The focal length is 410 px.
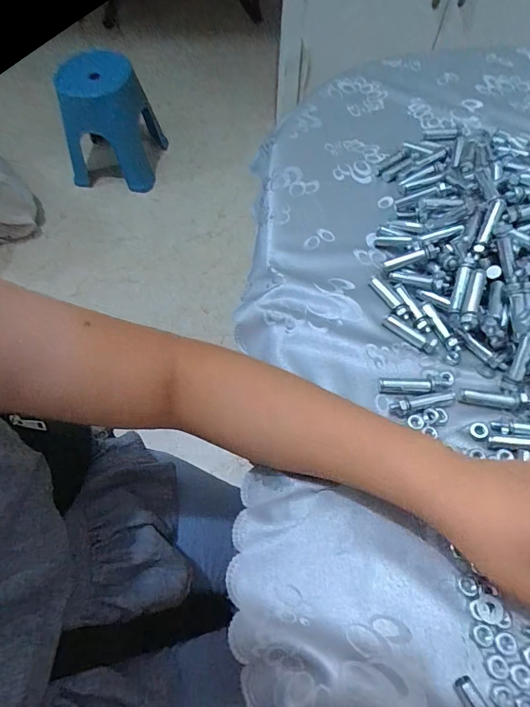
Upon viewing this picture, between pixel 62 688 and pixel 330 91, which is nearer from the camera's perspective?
pixel 62 688

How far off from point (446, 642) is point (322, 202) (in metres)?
0.409

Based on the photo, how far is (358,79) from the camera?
0.569 meters

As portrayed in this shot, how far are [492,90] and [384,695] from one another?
68.7cm

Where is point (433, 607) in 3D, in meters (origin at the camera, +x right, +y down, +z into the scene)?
(0.113, 0.170, 0.276)

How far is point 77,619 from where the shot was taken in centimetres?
35.7

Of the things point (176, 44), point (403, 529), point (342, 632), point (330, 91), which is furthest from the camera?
point (176, 44)

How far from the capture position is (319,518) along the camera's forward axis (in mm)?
300

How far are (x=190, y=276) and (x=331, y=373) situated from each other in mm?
1034

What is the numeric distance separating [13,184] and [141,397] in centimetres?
141.7

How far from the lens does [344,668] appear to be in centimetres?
25.4

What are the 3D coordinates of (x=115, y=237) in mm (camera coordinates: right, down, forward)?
(-512, -397, 1408)

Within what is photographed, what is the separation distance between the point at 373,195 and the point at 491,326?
0.209m

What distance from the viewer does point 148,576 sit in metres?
0.410

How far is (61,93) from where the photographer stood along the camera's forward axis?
4.595 feet

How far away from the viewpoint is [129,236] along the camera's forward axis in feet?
4.599

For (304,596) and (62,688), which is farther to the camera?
(62,688)

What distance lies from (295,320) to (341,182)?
0.207 metres

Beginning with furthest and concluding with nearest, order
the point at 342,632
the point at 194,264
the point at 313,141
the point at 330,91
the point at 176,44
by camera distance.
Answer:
the point at 176,44 → the point at 194,264 → the point at 330,91 → the point at 313,141 → the point at 342,632

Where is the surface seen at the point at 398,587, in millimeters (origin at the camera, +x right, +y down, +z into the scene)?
(91, 161, 281)

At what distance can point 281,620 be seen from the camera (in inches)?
10.61

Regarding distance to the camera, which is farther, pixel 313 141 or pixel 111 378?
pixel 313 141

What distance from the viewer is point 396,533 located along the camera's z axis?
0.976ft
